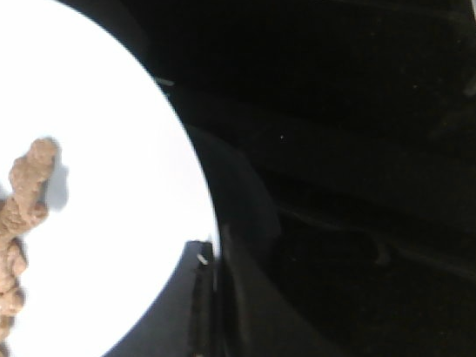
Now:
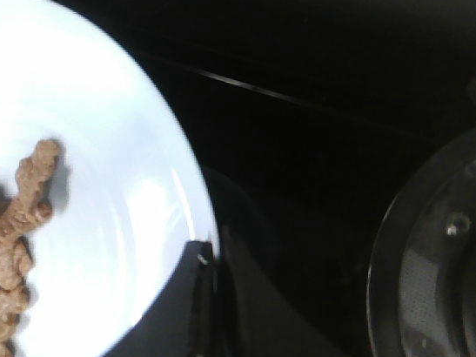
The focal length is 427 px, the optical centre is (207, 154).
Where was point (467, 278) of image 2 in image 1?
out of view
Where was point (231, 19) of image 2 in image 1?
out of view
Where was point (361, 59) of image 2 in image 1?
out of view
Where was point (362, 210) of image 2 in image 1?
out of view
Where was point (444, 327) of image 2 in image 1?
out of view
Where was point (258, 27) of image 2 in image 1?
out of view
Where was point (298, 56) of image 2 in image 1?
out of view
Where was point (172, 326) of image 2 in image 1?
on the gripper
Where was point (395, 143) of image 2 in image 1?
out of view
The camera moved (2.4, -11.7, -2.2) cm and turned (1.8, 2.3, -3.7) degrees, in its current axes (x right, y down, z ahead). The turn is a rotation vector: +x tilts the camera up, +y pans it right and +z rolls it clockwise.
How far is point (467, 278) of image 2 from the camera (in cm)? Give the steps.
Same point in image 1: out of view, so can't triangulate
Estimated depth ≈ 17.3 cm
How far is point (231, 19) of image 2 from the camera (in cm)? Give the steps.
Same point in image 1: out of view, so can't triangulate
Estimated depth ≈ 26.4 cm
